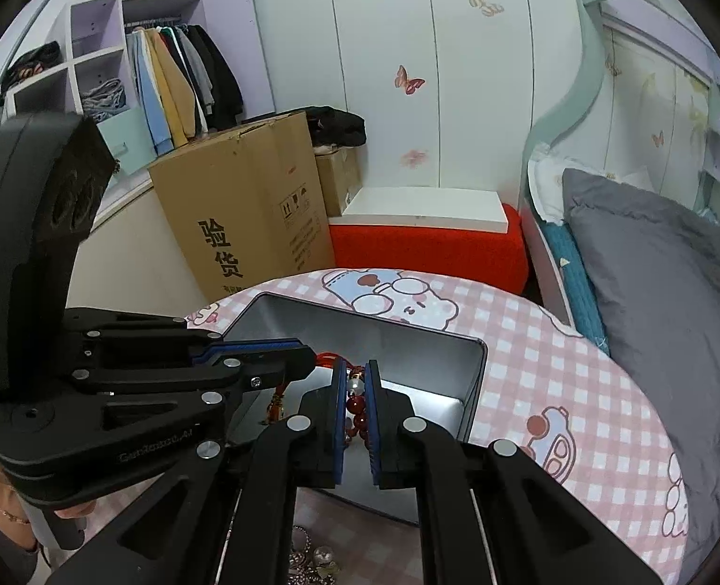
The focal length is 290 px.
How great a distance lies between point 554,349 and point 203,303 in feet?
3.771

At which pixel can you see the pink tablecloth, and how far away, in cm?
(566, 365), 18.1 cm

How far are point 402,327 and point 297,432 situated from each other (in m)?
0.089

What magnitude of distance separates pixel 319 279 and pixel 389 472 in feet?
0.791

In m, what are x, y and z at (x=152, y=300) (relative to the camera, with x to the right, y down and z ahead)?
(-0.701, 0.025, 0.810)

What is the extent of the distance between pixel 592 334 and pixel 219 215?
996 mm

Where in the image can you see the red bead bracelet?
(356,405)

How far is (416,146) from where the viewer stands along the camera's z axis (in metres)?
1.130

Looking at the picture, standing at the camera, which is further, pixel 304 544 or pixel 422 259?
pixel 422 259

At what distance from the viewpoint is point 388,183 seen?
1280 mm

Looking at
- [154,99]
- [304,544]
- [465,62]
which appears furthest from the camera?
[465,62]

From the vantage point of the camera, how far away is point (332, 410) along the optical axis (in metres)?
0.086

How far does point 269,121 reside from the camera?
26.33 inches

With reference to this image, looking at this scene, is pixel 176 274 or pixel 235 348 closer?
pixel 235 348

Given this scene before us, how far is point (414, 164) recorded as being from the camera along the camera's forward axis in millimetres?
1187

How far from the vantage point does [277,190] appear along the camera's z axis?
28.06 inches

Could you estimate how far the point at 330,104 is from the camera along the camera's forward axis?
42.54 inches

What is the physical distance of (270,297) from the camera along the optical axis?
182mm

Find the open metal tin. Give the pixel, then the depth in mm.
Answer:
[476, 389], 117 mm

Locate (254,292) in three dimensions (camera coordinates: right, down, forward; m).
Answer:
(-0.111, -0.001, 0.293)
